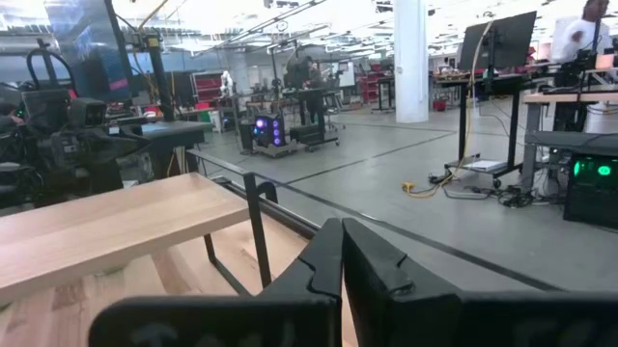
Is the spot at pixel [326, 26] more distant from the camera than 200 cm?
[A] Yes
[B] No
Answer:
A
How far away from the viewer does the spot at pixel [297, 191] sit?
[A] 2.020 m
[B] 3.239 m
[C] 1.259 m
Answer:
B
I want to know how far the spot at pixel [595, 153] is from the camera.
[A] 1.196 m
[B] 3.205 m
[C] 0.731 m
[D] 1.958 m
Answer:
D
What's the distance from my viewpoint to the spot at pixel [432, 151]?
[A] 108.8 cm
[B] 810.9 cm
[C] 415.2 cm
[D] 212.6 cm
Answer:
C
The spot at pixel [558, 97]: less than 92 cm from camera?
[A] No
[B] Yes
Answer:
A
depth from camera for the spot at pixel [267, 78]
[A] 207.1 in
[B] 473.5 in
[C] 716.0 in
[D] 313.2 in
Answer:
A
